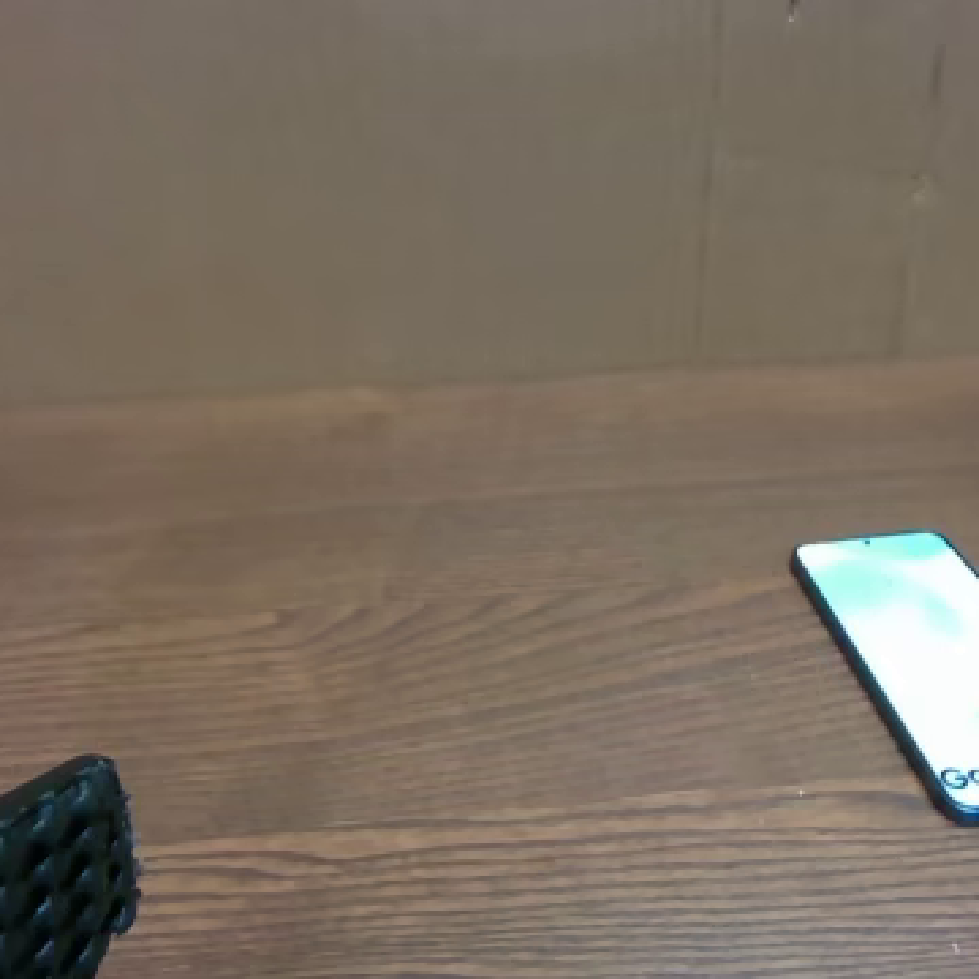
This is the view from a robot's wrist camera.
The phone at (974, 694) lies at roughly 33cm from the camera.
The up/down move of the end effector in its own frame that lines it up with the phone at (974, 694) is 14cm down.
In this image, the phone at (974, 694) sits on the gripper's right.
